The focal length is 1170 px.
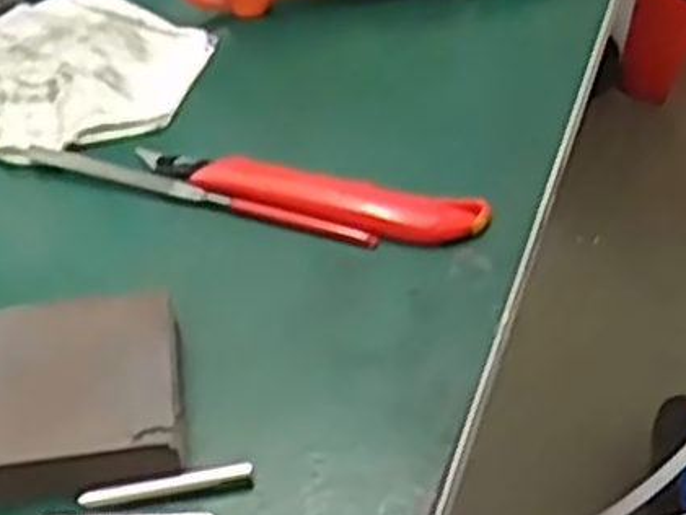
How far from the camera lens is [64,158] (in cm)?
51.4

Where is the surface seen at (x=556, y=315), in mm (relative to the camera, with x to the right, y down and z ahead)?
(262, 71, 1435)

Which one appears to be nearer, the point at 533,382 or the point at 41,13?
the point at 41,13

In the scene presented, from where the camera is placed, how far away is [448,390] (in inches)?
16.96

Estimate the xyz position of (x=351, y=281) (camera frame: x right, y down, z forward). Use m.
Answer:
(0.003, 0.009, 0.468)

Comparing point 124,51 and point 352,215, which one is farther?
point 124,51

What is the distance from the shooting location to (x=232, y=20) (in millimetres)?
594

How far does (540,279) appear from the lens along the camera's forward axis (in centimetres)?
144.0

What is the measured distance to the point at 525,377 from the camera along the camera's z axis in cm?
143.7

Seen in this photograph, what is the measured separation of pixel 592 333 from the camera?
4.696ft

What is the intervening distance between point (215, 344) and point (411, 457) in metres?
0.087

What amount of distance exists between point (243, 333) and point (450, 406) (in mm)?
84

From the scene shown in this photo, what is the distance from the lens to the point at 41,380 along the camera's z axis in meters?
0.408

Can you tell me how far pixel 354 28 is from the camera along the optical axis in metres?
0.596

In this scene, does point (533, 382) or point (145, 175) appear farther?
point (533, 382)

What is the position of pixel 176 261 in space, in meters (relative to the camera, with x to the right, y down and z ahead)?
(-0.066, 0.002, 0.468)

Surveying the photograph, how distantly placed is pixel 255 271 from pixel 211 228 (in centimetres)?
3.0

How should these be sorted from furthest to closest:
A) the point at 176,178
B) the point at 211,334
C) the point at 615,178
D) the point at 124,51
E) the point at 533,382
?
the point at 615,178, the point at 533,382, the point at 124,51, the point at 176,178, the point at 211,334

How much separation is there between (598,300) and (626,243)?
85 millimetres

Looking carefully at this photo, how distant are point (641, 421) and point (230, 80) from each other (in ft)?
3.218

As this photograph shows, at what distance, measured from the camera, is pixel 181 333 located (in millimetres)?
441

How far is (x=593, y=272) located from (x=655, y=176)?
0.423 meters

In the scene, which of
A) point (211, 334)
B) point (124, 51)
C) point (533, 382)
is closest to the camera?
point (211, 334)
